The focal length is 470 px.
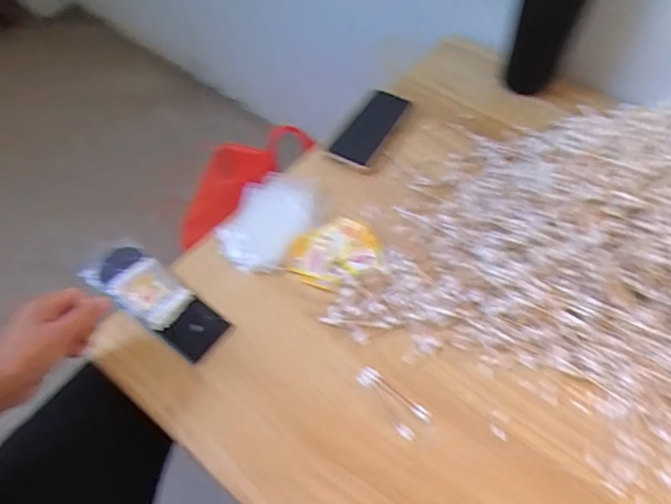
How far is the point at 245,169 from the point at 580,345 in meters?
0.652

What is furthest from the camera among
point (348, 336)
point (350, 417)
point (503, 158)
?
point (503, 158)

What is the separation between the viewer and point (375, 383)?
0.478 meters

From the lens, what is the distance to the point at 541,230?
1.728 feet

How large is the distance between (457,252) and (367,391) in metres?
0.200

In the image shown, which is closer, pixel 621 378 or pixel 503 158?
pixel 621 378

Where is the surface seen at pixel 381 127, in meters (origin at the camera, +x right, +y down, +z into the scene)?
(0.071, -0.191, 0.727)

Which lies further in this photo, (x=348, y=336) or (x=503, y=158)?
(x=503, y=158)

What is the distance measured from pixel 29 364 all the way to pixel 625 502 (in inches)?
20.84

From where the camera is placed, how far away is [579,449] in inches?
17.70

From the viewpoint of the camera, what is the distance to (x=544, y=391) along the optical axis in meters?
0.477

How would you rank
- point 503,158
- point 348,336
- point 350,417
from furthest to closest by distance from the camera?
point 503,158, point 348,336, point 350,417

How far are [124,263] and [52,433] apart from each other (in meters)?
0.186

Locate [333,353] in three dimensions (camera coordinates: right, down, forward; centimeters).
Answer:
(-0.2, 10.6, 49.4)

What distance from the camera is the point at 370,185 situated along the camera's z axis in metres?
0.653

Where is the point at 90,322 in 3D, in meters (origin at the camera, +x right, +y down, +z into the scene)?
(-0.226, 0.065, 0.436)

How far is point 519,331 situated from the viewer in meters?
0.499

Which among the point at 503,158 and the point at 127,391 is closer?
the point at 127,391

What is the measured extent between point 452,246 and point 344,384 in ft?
0.692

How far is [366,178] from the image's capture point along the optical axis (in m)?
0.654

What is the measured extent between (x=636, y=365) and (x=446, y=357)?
0.196 meters

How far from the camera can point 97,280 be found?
1.770ft

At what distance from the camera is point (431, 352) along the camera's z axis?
1.619ft
